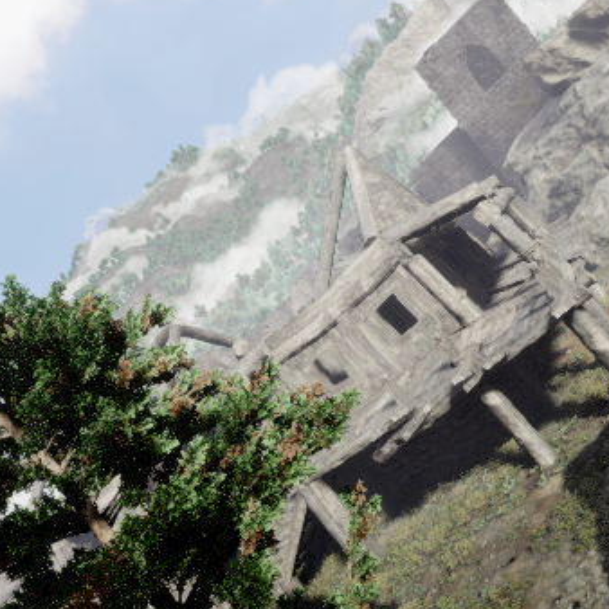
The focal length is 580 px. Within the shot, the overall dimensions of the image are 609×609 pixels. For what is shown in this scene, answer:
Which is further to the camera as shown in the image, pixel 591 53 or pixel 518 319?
pixel 591 53

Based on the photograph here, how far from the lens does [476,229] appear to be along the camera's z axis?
3973 centimetres

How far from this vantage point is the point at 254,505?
3.90 meters

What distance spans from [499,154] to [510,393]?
26.9 metres

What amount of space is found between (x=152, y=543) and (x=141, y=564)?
60 centimetres

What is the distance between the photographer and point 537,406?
43.1ft

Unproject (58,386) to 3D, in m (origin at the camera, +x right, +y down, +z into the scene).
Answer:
(-1.98, 0.68, 4.62)

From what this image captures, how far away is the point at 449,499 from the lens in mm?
13175

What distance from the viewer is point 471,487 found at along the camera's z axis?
12.2 meters

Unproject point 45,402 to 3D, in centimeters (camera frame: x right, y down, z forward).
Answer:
(-208, 81, 460)

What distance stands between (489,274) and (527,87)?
22.3 meters

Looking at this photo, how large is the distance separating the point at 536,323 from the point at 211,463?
25.4ft

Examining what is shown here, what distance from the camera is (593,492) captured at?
29.9 ft

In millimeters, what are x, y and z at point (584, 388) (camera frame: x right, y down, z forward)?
(6146, 1883, 12466)

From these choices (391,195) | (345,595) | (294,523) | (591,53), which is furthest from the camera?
(591,53)

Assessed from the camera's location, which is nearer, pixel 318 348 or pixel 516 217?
pixel 318 348

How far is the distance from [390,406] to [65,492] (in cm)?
862

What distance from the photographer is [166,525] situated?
399 centimetres

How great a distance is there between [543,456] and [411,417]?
2.66 meters

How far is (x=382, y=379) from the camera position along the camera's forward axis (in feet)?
39.8

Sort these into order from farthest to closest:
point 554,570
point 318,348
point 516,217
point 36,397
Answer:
point 516,217, point 318,348, point 554,570, point 36,397

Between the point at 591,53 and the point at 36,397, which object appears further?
the point at 591,53

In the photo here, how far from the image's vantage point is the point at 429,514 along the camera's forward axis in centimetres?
1329
